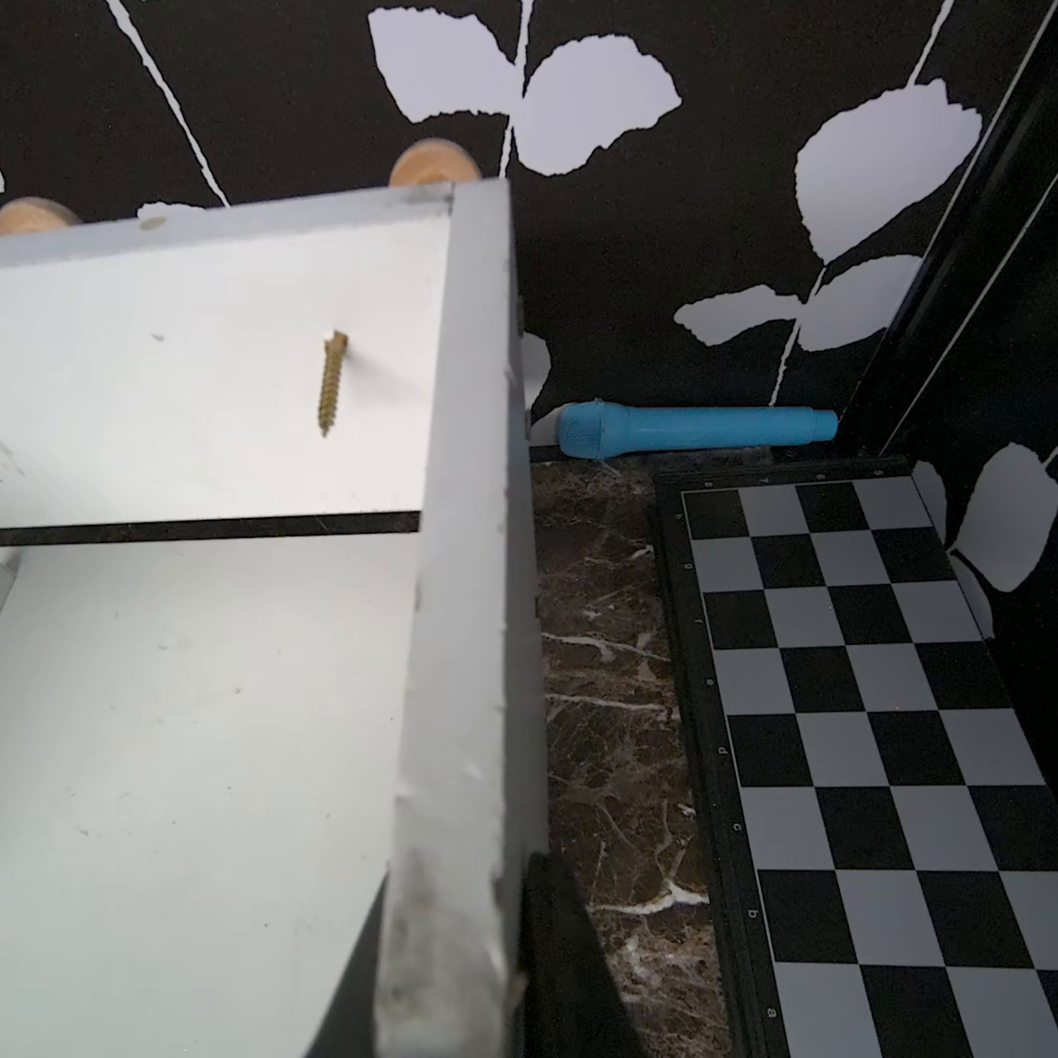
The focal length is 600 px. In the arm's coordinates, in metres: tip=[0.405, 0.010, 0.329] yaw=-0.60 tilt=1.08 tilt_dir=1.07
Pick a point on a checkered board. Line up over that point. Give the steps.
Checkered board: at (868, 730)
Where the gripper would land: (497, 883)
Error right in the image: about 0.184 m
Error up in the image: about 0.105 m
Image right, in the arm's axes = (cos(yaw), sin(yaw)) = (cos(-0.60), sin(-0.60)) = (0.825, -0.565)
Image up, in the arm's axes = (-sin(yaw), cos(yaw)) = (0.565, 0.825)
Move = error right * image right + error up * image up = 0.184 * (0.825, -0.565) + 0.105 * (0.565, 0.825) = (0.211, -0.017) m
Target = tip + move = (0.405, 0.010) + (0.211, -0.017) = (0.616, -0.007) m
Length of the move = sqrt(0.211^2 + (-0.017)^2) = 0.212 m
Lined up before moving (within 0.02 m)? 0.212 >= 0.02, so no
